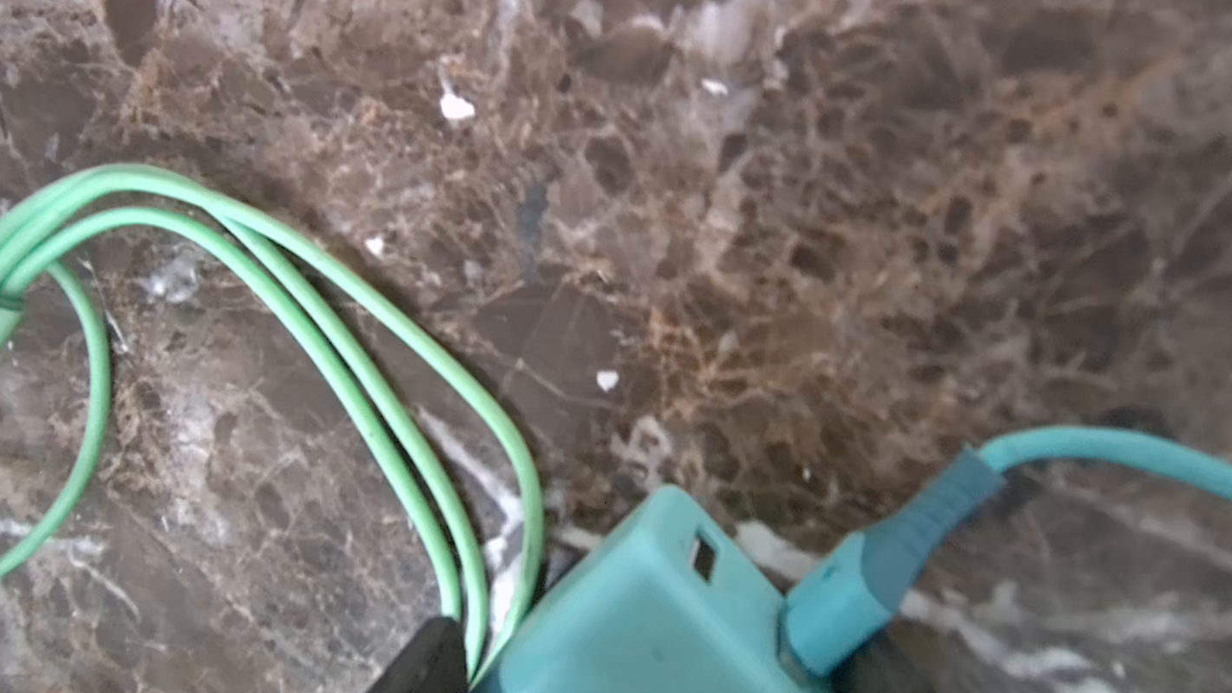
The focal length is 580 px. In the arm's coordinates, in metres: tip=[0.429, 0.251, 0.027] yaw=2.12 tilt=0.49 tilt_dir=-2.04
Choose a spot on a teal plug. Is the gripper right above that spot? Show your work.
Teal plug: at (656, 659)
Going straight down, the gripper lands at: (650, 644)
Gap right in the image ≈ 0.006 m
Gap up in the image ≈ 0.009 m (as if seen from straight overhead; perspective puts the point's pixel below the landing spot)
Image right, in the arm's axes = (cos(yaw), sin(yaw)) = (cos(2.12), sin(2.12)) = (-0.522, 0.853)
Image up, in the arm's axes = (-sin(yaw), cos(yaw)) = (-0.853, -0.522)
Move = gap right * image right + gap up * image up = 0.006 * (-0.522, 0.853) + 0.009 * (-0.853, -0.522) = (-0.011, 0.000) m
New position = tip + move = (0.429, 0.251) + (-0.011, 0.000) = (0.418, 0.251) m
Distance to move = sqrt((-0.011)^2 + 0.000^2) = 0.011 m
Lined up (within 0.02 m)? 0.011 < 0.02, so yes
